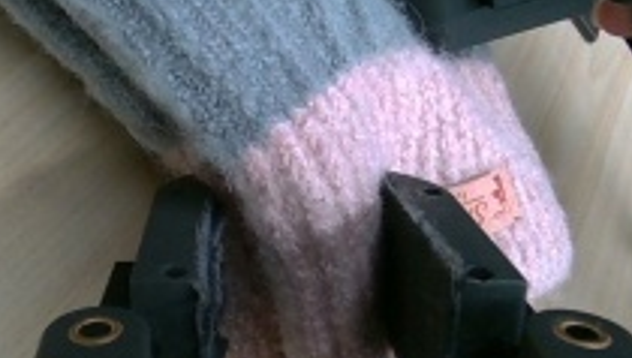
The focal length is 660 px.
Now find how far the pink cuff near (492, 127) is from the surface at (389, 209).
~3.2 cm
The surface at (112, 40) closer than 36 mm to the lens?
no
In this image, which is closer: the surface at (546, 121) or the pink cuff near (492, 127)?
the pink cuff near (492, 127)
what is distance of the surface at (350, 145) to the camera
~9.4 cm
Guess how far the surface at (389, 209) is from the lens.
~9.4 cm
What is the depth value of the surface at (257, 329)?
~9.2 cm
